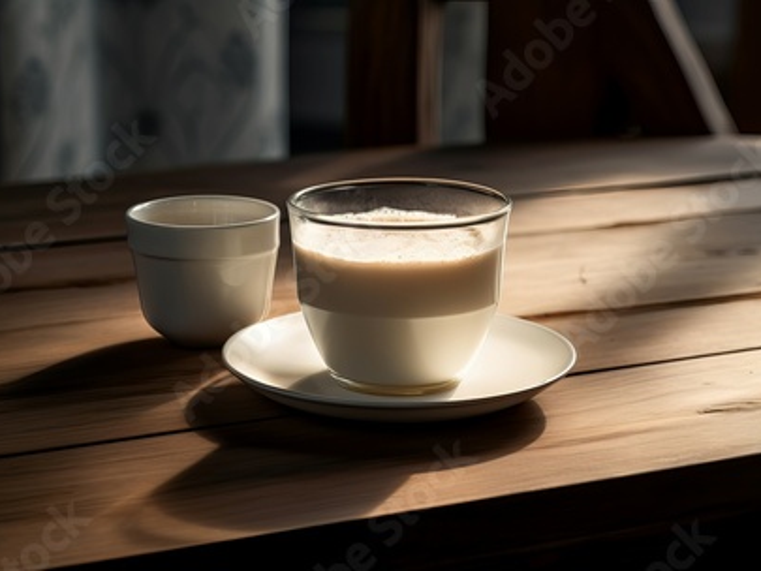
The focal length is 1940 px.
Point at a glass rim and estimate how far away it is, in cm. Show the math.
Location: (403, 224)
Endpoints: (286, 203), (512, 203)
Apparent size = 512 - 286 = 226 px
Physical size ~ 9.1 cm
Distance = focal length * physical size / apparent size = 1940 * 9.1 / 226 = 78.1 cm
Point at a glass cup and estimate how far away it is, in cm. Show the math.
Location: (399, 278)
Endpoints: (389, 393), (404, 179)
Apparent size = sqrt((404 - 389)**2 + (393 - 179)**2) = 215 px
Physical size ~ 8.6 cm
Distance = focal length * physical size / apparent size = 1940 * 8.6 / 215 = 77.6 cm
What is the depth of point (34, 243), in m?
1.050
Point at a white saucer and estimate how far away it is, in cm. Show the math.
Location: (476, 393)
Endpoints: (228, 367), (566, 370)
Apparent size = sqrt((566 - 228)**2 + (370 - 367)**2) = 338 px
Physical size ~ 14.0 cm
Distance = focal length * physical size / apparent size = 1940 * 14.0 / 338 = 80.4 cm
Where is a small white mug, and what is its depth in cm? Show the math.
Location: (203, 263)
Endpoints: (179, 344), (226, 196)
Apparent size = sqrt((226 - 179)**2 + (344 - 196)**2) = 155 px
Physical size ~ 6.8 cm
Distance = focal length * physical size / apparent size = 1940 * 6.8 / 155 = 85.1 cm
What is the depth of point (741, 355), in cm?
84.4
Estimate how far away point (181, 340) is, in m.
0.856
